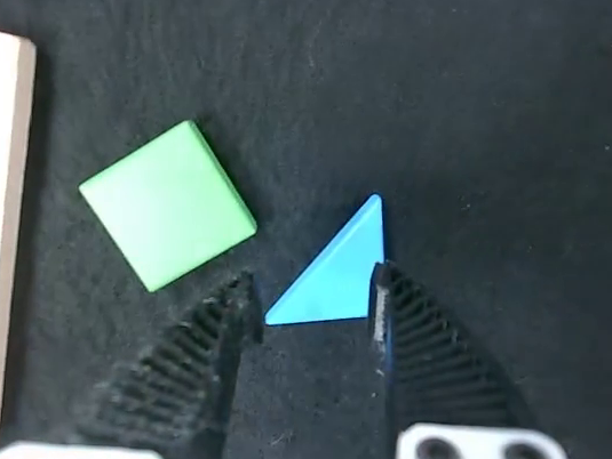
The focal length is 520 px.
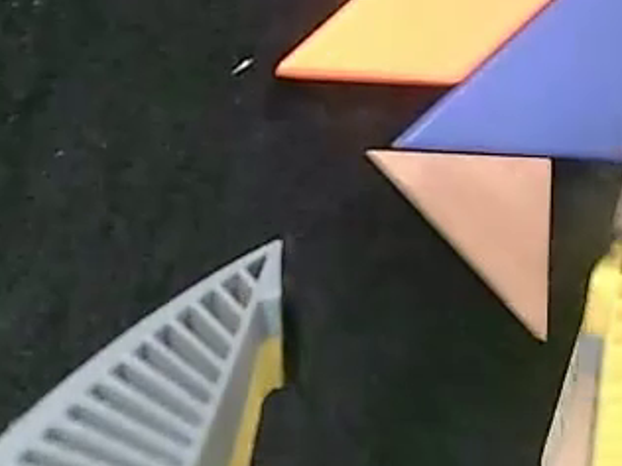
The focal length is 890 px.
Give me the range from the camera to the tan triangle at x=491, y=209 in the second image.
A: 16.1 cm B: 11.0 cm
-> A: 16.1 cm
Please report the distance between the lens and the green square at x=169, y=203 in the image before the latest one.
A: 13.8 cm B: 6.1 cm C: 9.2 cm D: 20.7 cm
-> A: 13.8 cm
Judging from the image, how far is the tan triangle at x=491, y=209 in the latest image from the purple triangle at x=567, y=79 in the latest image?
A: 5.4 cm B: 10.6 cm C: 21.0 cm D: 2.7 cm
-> D: 2.7 cm
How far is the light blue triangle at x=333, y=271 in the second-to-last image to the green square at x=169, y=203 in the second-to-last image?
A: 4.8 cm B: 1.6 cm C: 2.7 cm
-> A: 4.8 cm
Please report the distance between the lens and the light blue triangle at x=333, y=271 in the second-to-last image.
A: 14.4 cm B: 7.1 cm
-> A: 14.4 cm
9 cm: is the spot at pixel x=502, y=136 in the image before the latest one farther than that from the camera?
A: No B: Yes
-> B: Yes
